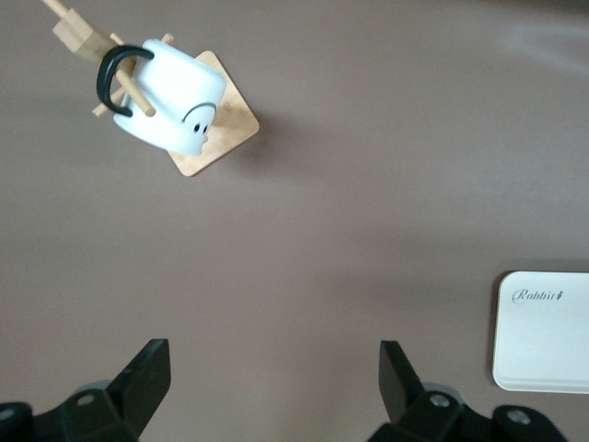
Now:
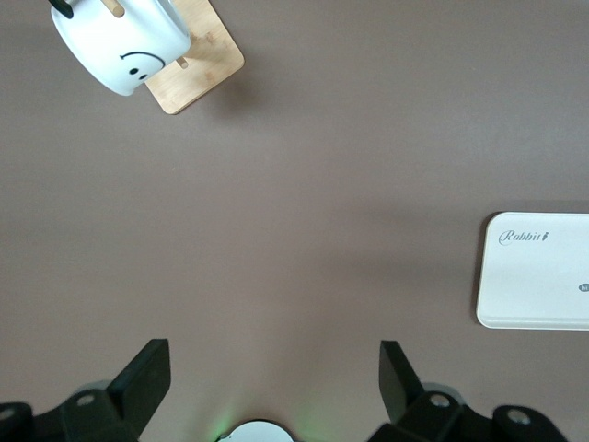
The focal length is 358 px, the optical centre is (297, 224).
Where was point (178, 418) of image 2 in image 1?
out of view
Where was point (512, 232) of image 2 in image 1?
[525, 291]
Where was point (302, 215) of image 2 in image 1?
[314, 274]
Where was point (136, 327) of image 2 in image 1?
hidden
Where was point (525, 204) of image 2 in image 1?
[537, 263]
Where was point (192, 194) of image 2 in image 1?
[206, 252]
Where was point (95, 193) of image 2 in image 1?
[112, 250]
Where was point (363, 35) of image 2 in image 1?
[372, 103]
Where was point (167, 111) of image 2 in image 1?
[185, 173]
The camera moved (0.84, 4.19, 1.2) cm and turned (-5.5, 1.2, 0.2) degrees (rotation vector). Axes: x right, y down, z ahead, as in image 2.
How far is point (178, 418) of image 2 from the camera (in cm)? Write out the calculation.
Same point in image 1: out of view, so can't triangulate
Depth by eye ≈ 71.7 cm
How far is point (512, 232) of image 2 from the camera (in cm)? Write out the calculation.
Same point in image 1: (525, 291)
Lens distortion: small
With the camera's turn undone = (525, 291) rotated by (5.5, -1.2, -0.2) degrees = (512, 255)
Disparity in y = 255 − 232 = 23 px
Pixels from centre = 255 − 224 = 31 px
Depth = (focal length × move down − pixels from centre × move ahead) / disparity = (358 × 4.19 − 31 × 1.2) / 23 = (1500.02 − 37.2) / 23 = 1462.82 / 23 = 63.6 cm
